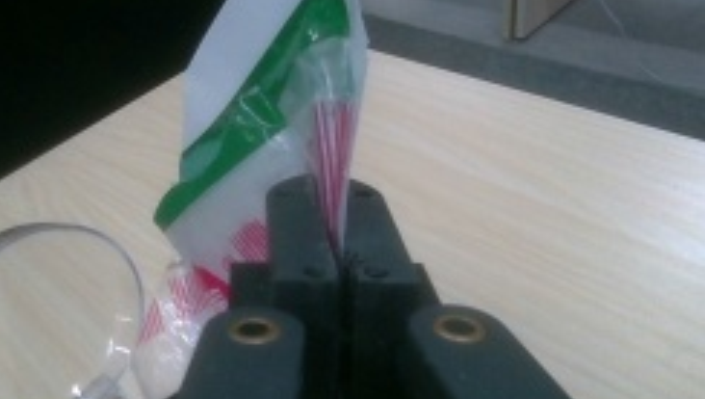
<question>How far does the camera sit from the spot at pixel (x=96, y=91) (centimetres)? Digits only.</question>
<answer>104.1</answer>
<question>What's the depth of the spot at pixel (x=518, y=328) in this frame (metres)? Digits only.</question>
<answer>0.381</answer>
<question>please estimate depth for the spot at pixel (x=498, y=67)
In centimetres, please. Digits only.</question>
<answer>173.4</answer>
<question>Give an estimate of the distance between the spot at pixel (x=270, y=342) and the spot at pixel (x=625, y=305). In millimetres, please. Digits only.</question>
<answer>362</answer>
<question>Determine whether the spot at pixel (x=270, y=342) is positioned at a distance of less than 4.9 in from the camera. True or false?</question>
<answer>True</answer>
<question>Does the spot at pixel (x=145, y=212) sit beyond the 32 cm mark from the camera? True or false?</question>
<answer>True</answer>
